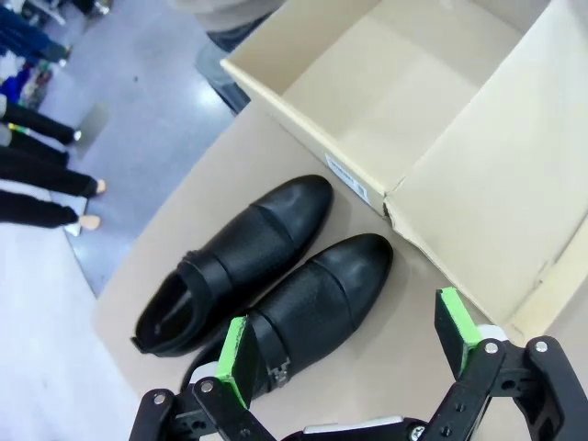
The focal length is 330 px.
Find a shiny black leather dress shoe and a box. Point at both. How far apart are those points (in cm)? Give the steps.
Shiny black leather dress shoe: pixel (213, 284), depth ~ 30.7 cm
Box: pixel (429, 73), depth ~ 35.6 cm
Offset across the image ~ 34.1 cm
Depth offset = 35.6 - 30.7 = 4.9 cm
Distance = sqrt(offset across the image**2 + depth offset**2) = sqrt(34.1**2 + 4.9**2) = 34.5 cm
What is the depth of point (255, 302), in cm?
34.4
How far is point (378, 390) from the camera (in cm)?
33.6
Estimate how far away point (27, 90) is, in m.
2.07
